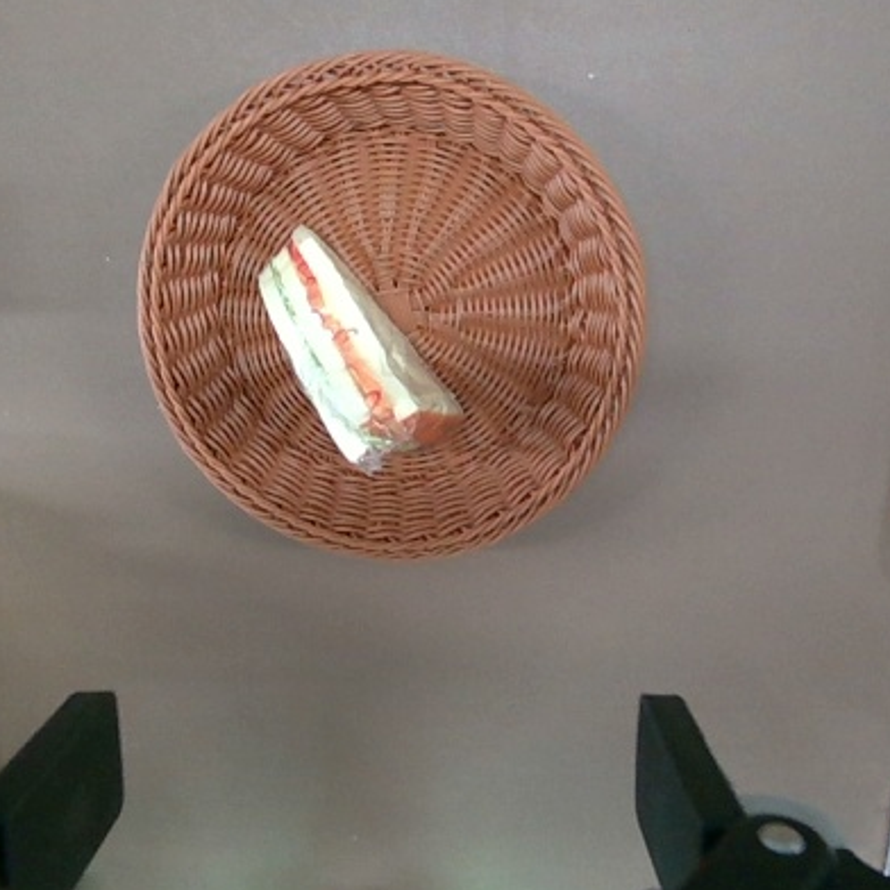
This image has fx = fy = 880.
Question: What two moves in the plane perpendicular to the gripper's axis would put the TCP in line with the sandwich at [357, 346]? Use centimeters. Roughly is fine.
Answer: 4cm left and 4cm up

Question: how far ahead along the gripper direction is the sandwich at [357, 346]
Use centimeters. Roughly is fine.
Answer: 31cm

